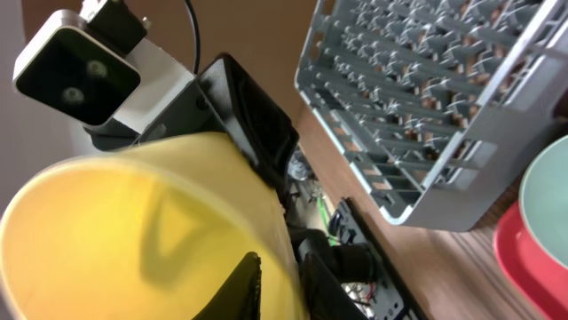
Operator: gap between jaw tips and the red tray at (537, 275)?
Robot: Around 32.7 cm, I'd say.
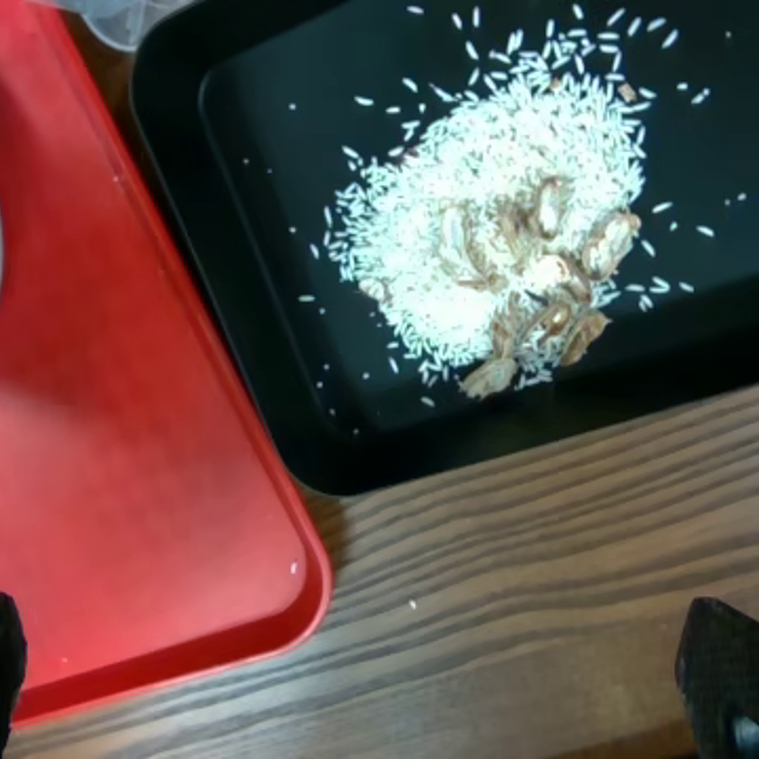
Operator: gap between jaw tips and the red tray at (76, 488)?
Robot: Around 28.1 cm, I'd say.
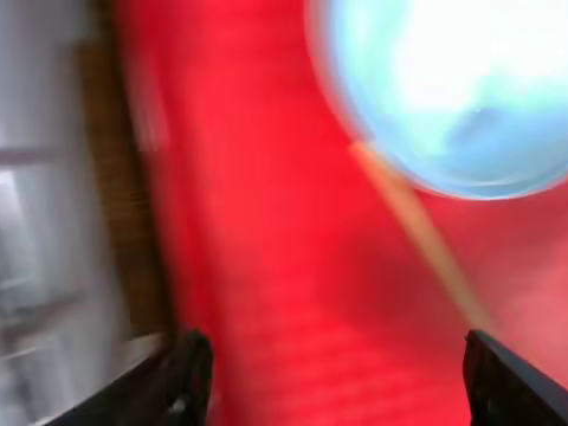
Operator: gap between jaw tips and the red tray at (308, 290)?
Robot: Around 12.0 cm, I'd say.
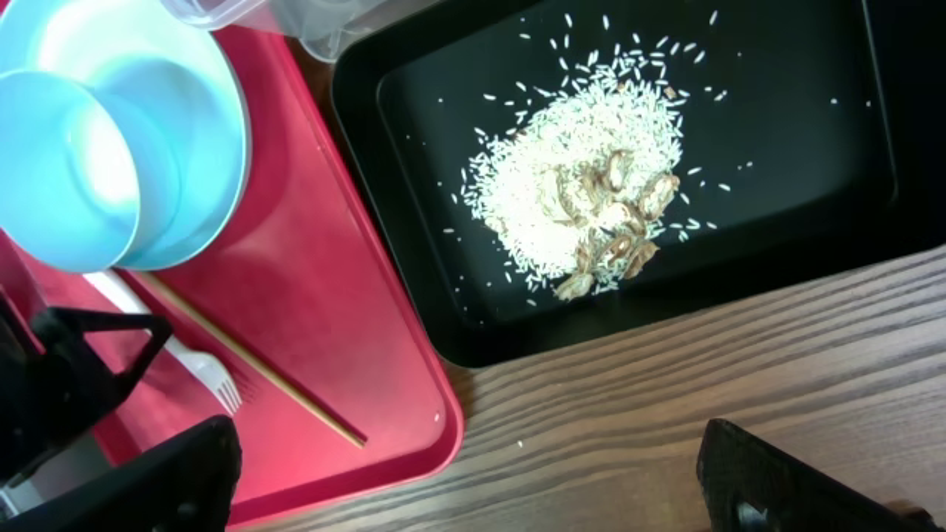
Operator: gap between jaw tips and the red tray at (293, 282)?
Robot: Around 26.1 cm, I'd say.
